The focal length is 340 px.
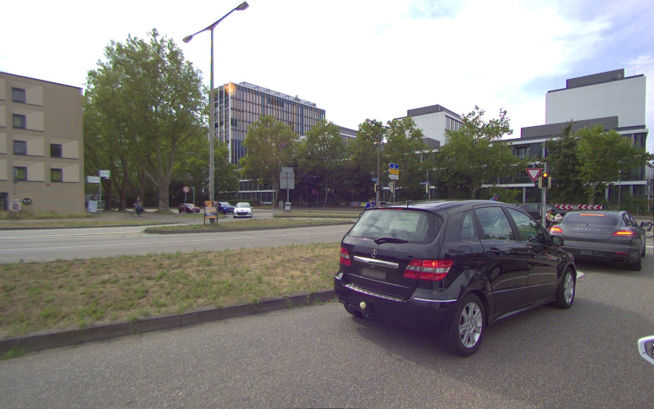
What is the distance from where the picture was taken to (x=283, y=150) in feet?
198

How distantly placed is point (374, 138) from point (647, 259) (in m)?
43.9

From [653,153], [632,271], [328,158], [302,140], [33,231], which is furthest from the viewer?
[302,140]

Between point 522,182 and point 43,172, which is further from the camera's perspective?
point 522,182

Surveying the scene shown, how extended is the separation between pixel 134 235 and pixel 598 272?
14434mm

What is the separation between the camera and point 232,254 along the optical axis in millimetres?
7212

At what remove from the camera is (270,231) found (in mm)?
15068

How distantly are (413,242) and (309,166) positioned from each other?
170 feet

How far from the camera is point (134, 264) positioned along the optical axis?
231 inches

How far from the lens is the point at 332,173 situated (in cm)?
5588

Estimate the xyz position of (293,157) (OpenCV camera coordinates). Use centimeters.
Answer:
(-687, -896, 6355)

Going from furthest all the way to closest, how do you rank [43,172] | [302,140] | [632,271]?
[302,140] → [43,172] → [632,271]

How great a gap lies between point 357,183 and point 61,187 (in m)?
39.4

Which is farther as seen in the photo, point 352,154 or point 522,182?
point 522,182

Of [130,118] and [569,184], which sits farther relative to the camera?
[130,118]

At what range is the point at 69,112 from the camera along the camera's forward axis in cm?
4019

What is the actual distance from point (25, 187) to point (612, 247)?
50.2 meters

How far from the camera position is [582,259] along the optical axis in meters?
9.24

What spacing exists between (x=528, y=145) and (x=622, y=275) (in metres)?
57.6

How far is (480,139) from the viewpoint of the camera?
46011 mm

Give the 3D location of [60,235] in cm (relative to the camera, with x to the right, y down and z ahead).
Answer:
(-983, 99, 1224)

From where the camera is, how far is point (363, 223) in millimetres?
4413

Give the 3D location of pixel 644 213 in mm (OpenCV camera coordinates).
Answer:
(30400, 617, 32370)
